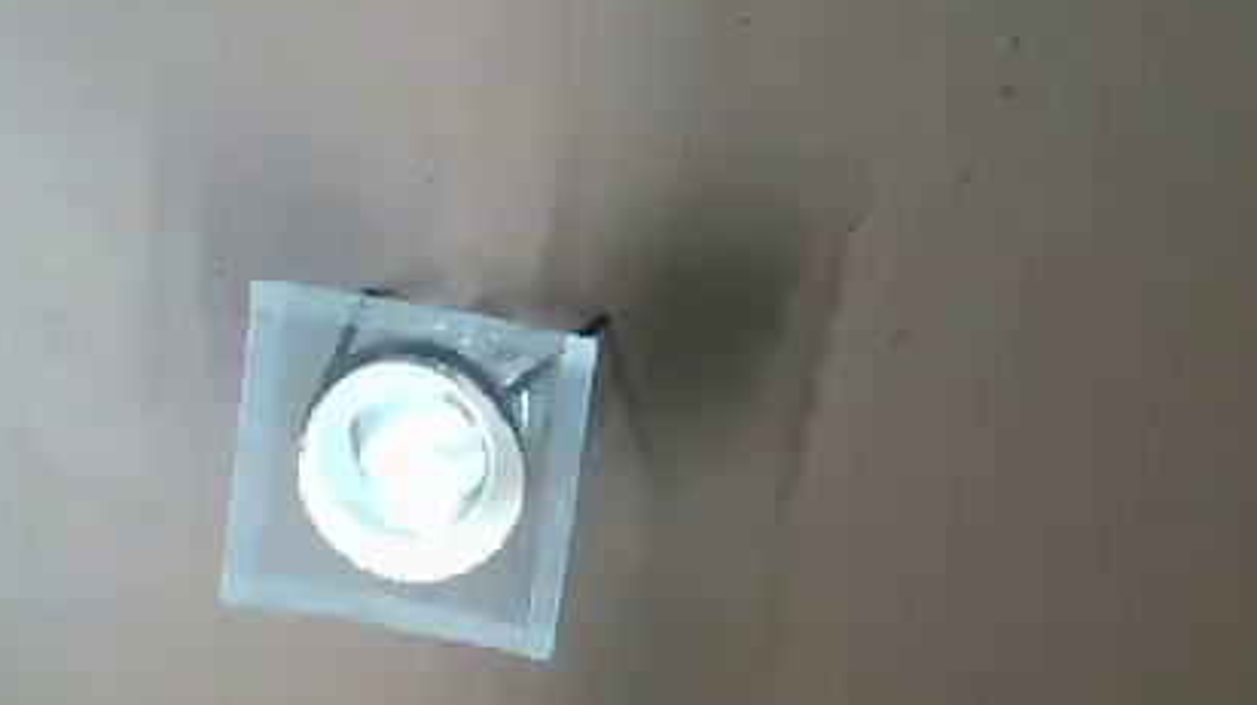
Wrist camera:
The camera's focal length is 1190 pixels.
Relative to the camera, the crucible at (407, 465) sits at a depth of 42.7 centimeters.
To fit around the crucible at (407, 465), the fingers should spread 8.6 centimeters.
